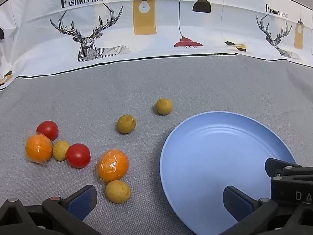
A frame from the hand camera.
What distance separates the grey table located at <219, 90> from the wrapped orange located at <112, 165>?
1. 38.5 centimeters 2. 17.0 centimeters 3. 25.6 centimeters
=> 3
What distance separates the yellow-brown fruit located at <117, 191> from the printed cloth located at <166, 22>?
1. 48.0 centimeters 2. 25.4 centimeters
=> 1
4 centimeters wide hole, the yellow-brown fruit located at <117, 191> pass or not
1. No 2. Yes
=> 2
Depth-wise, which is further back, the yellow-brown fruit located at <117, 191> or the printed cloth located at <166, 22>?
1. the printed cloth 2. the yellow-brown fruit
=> 1
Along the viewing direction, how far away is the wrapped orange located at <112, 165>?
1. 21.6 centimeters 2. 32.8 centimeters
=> 1
